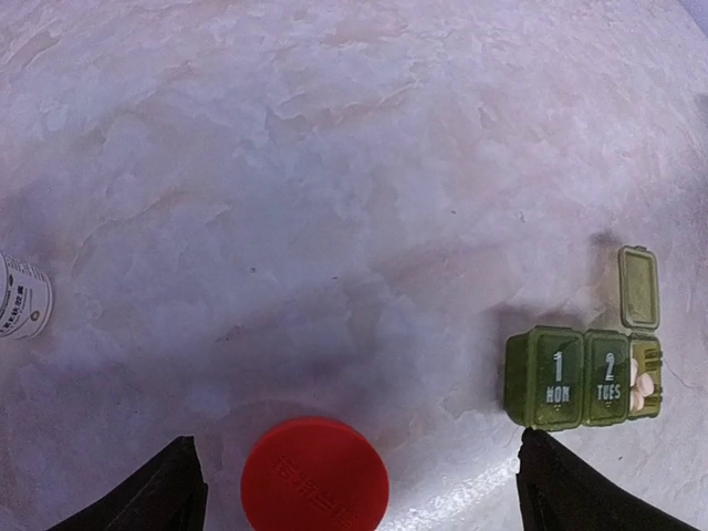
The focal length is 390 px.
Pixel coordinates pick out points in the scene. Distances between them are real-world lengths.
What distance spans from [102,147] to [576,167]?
0.250 m

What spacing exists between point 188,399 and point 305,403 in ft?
0.148

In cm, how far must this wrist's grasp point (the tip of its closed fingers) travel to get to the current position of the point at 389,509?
6.1

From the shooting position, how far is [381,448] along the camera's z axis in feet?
0.459

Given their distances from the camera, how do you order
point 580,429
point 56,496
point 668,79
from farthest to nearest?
point 668,79 > point 580,429 > point 56,496

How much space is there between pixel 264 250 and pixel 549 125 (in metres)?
0.173

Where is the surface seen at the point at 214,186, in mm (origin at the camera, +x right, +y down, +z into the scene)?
(-60, -34, 157)

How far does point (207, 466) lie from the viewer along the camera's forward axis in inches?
5.02

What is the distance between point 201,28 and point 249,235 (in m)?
0.131

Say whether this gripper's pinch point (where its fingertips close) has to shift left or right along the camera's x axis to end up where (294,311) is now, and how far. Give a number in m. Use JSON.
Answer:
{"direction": "left", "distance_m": 0.025}

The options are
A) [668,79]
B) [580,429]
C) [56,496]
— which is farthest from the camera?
[668,79]

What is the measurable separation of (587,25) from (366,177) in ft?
0.867

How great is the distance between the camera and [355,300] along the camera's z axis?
154 mm

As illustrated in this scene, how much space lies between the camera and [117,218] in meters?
0.146

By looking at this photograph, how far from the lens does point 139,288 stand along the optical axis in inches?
5.54

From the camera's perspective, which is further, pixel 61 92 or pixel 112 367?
pixel 61 92

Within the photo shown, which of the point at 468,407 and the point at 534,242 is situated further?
the point at 534,242

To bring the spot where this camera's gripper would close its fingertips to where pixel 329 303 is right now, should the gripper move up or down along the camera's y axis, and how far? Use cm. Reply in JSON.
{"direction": "up", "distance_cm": 3.6}

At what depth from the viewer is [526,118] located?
7.72 inches

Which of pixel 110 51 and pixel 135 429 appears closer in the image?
pixel 135 429

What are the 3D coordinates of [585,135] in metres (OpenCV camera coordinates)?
(0.142, -0.080, 0.203)

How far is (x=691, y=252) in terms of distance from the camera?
0.199 m

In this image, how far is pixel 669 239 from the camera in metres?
0.196

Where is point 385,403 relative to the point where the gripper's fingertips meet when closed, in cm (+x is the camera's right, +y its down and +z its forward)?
(1.0, 0.2, 5.1)

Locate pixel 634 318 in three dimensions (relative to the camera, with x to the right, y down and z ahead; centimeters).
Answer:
(13.3, 2.5, 15.2)

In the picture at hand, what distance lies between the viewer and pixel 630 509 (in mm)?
51

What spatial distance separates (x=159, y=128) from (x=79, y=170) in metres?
0.044
